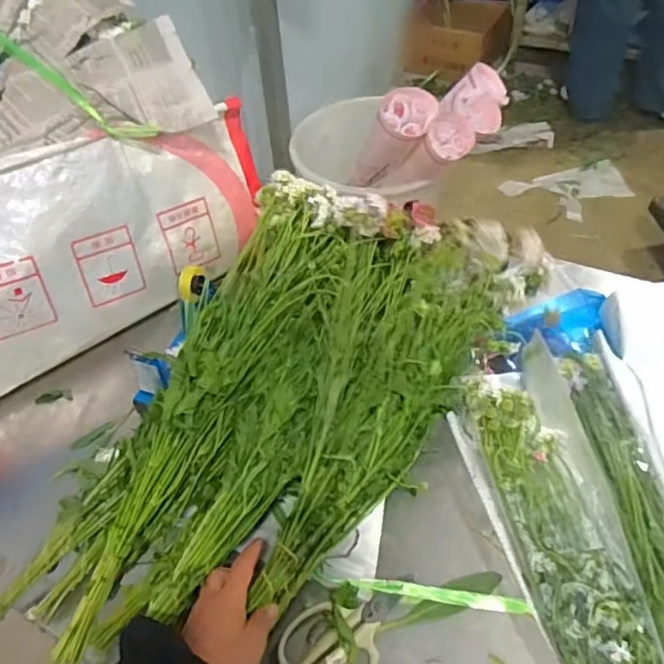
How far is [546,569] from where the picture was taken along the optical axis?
605mm

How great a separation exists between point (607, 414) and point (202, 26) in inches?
61.11

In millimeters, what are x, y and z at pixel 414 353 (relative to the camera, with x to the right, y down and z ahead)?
(97, 26, 690)

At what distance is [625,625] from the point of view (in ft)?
1.826

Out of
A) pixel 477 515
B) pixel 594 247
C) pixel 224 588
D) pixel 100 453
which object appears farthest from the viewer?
pixel 594 247

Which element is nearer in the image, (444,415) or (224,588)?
(224,588)

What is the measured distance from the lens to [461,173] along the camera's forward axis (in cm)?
249.5

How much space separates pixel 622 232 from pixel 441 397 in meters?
1.801

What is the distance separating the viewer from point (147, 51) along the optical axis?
80.6cm

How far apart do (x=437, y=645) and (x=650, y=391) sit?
1.297 ft

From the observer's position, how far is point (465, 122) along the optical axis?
5.687 feet

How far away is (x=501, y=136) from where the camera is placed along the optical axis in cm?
268.5

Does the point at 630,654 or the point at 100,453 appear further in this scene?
the point at 100,453

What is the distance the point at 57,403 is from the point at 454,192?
194.4 centimetres

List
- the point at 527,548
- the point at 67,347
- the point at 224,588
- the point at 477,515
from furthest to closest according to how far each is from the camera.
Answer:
the point at 67,347 → the point at 477,515 → the point at 527,548 → the point at 224,588

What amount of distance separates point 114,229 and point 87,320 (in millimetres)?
143

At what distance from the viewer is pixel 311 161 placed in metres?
2.111

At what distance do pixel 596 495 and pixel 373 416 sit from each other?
0.843 feet

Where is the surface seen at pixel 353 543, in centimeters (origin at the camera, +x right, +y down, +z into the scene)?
(2.4, 23.8, 65.5)

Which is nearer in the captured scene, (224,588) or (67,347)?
(224,588)

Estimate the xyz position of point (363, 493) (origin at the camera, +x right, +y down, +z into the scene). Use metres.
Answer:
(0.034, 0.178, 0.643)

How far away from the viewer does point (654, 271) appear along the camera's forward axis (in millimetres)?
2121

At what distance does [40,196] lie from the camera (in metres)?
0.766
